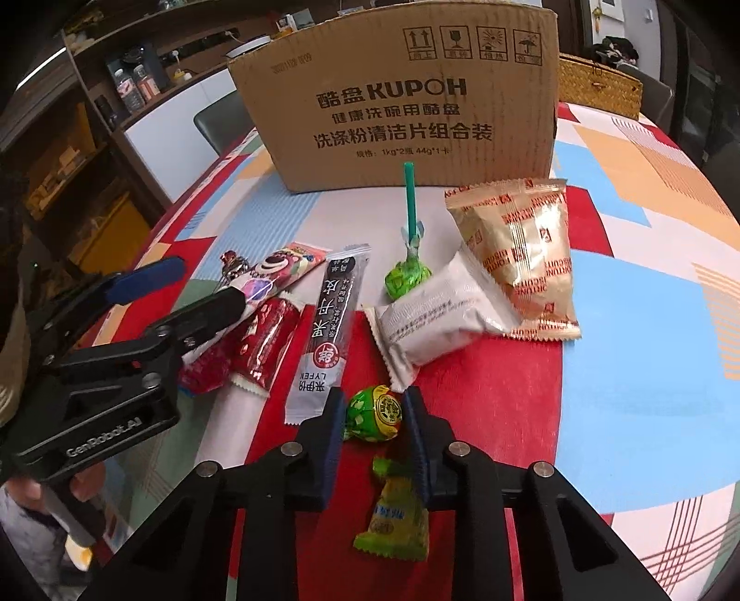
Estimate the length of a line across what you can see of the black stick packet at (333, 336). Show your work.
Physical size ≈ 2.1 cm
Edges: (311, 330), (349, 341)
Size in the image = sqrt((349 - 311)^2 + (341 - 330)^2) = 40 px
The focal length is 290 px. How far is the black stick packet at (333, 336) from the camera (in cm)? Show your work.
Depth = focal length * physical size / size in the image = 290 * 2.1 / 40 = 15.2 cm
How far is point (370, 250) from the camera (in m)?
0.189
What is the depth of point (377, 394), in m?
0.117
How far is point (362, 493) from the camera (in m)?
0.112
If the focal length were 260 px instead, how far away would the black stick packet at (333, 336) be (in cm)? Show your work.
Depth = focal length * physical size / size in the image = 260 * 2.1 / 40 = 13.7 cm
